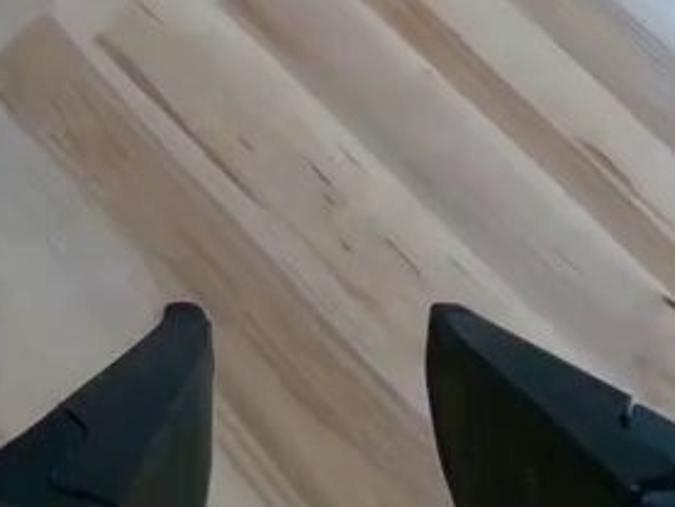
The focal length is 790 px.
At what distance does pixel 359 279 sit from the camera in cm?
30.3

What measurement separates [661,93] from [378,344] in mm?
156

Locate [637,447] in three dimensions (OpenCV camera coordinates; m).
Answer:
(0.025, 0.016, 0.070)

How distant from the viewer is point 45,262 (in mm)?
287

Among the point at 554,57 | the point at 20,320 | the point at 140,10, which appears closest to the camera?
the point at 20,320

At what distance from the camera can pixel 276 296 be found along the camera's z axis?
298 mm

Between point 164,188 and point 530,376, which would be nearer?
point 530,376

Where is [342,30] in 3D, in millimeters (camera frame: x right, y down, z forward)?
(1, -91, 315)

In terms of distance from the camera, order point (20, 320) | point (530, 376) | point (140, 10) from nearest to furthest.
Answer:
point (530, 376), point (20, 320), point (140, 10)

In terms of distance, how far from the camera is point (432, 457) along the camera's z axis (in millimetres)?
298

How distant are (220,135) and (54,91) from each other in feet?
0.22

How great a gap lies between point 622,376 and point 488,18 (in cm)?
15.0

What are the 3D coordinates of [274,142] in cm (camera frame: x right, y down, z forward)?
(-2.5, -4.4, 30.5)

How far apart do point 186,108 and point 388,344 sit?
0.393ft

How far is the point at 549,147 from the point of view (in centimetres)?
32.1

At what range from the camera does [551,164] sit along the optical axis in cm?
32.0

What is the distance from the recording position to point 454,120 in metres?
0.32

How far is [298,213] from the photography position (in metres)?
0.30

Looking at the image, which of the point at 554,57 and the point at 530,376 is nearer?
the point at 530,376

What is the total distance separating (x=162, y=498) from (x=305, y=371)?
0.23 m

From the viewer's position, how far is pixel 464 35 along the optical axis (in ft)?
1.06

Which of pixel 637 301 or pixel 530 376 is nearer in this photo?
pixel 530 376
